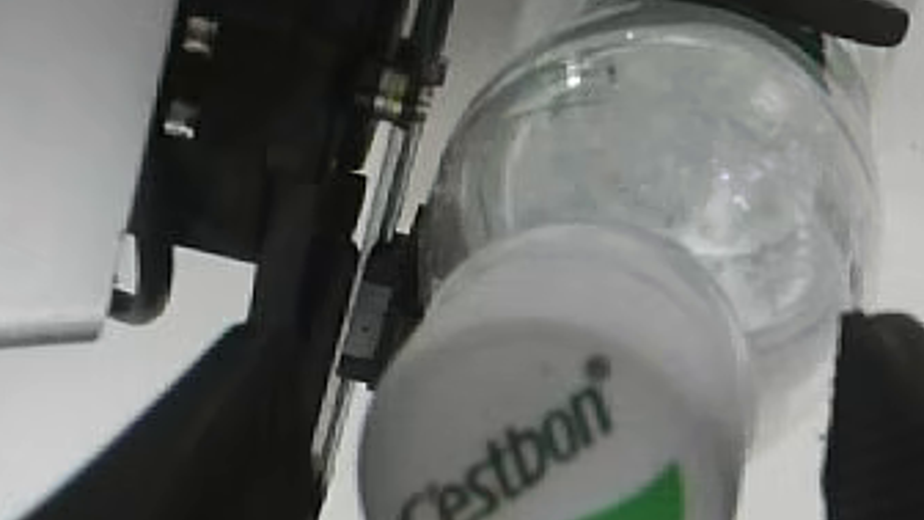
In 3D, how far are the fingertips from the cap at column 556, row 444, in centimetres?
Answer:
1.3
